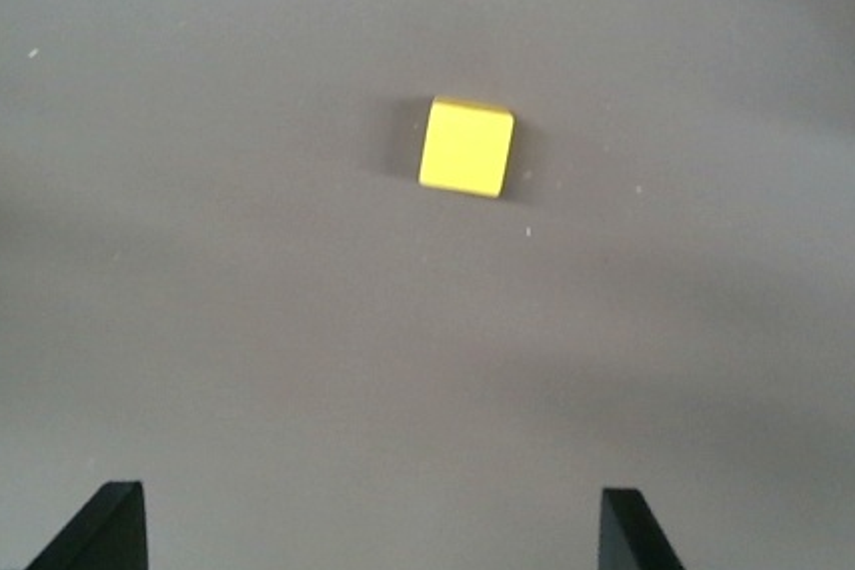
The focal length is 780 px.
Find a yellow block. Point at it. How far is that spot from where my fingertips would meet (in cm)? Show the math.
Where the fingertips would meet: at (380, 506), depth ≈ 16.4 cm
Yellow block: at (469, 133), depth ≈ 48.3 cm
Ahead = object depth − fingertip depth = 48.3 − 16.4 = 31.9 cm
Right of the fingertips ≈ 3.4 cm
Down from the fingertips ≈ -11.7 cm
Distance = √(ahead² + right² + down²) = √(31.9² + 3.4² + (-11.7)²) = 34.1 cm
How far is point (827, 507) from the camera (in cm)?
56.1
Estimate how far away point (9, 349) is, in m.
0.574
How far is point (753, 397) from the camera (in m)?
0.544
